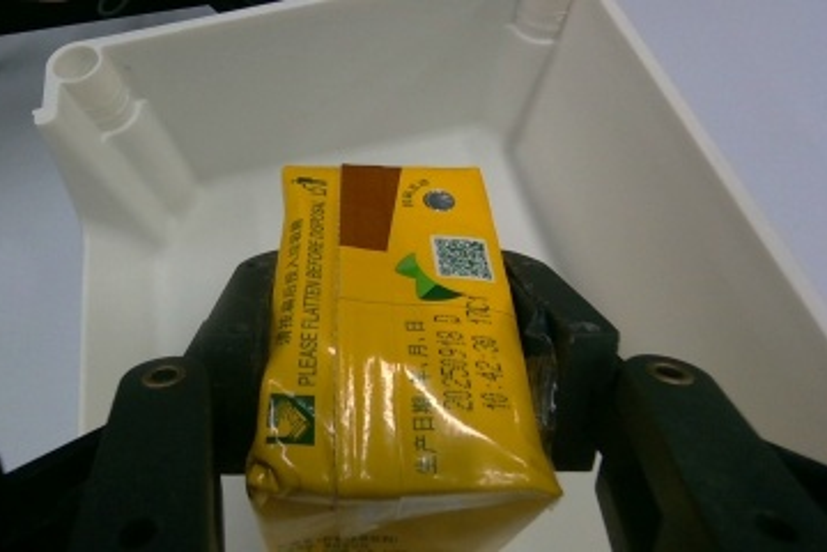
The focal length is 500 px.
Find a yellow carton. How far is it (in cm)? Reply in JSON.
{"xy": [398, 465], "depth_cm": 6.9}
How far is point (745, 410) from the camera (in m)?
0.138
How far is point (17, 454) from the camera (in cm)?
19.3
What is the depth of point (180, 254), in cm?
22.4
